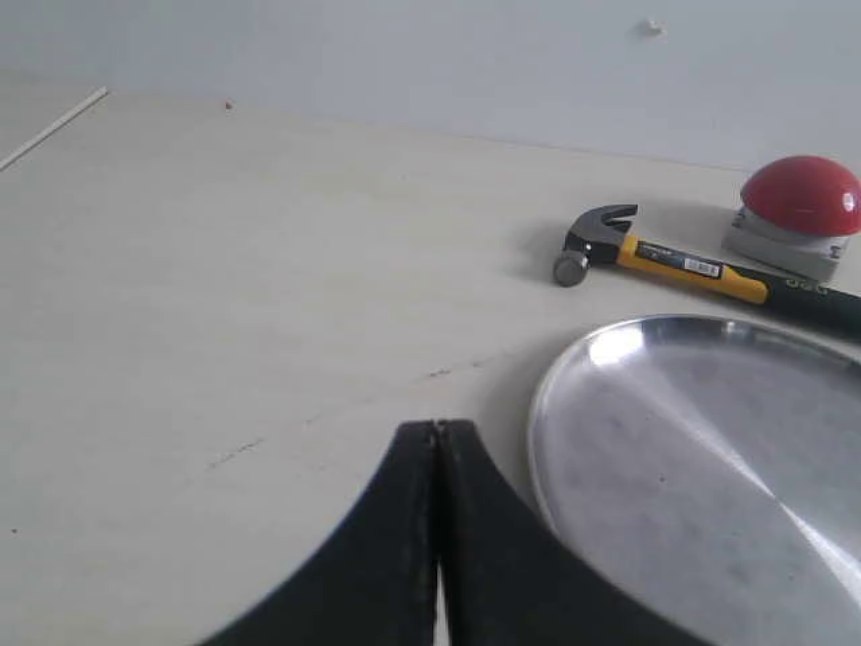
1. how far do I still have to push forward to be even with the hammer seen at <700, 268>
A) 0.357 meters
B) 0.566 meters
A
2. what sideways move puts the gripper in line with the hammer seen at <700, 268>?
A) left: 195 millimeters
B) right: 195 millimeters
B
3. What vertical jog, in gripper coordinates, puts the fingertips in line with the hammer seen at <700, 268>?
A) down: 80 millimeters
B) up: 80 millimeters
A
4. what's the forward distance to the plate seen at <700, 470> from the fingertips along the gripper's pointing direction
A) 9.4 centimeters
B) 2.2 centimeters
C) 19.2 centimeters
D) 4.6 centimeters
C
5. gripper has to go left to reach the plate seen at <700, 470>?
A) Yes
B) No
B
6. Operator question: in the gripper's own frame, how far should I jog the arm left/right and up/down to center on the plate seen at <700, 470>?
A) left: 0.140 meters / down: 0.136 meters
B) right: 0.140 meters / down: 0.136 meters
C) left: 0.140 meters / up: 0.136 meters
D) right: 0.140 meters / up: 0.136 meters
B
